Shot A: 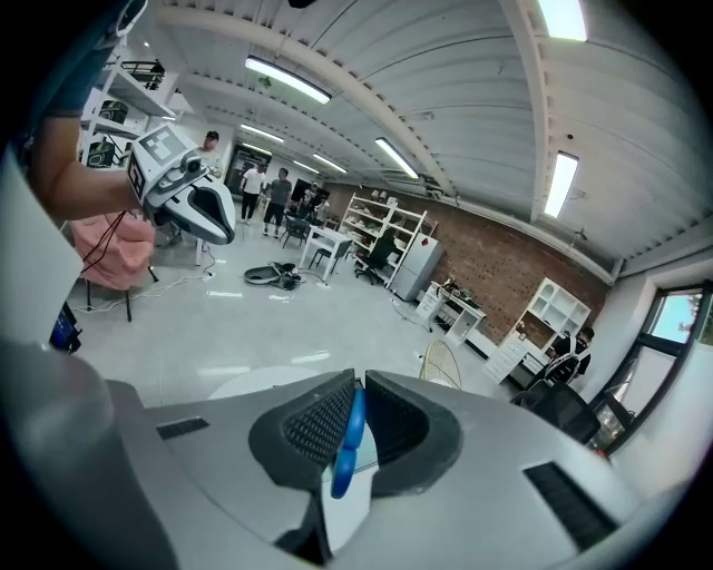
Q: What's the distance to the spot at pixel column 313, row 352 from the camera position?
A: 1.46 meters.
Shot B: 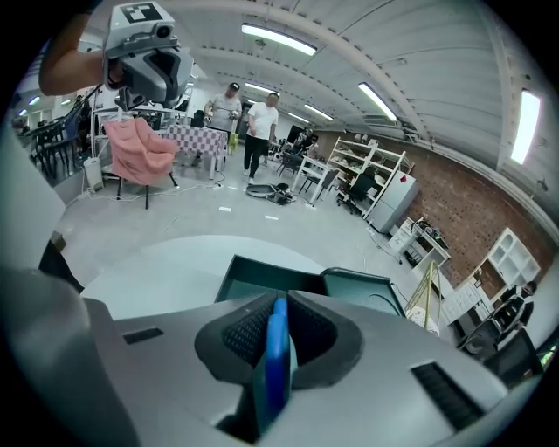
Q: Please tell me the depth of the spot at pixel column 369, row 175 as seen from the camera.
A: 3.09 meters.
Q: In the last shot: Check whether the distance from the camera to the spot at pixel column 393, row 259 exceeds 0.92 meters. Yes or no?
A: Yes.
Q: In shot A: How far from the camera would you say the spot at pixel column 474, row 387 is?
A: 1.87 meters.
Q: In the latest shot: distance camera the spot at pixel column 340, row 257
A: 1.51 meters.
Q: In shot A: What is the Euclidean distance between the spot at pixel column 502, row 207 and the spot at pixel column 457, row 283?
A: 1.94 meters.
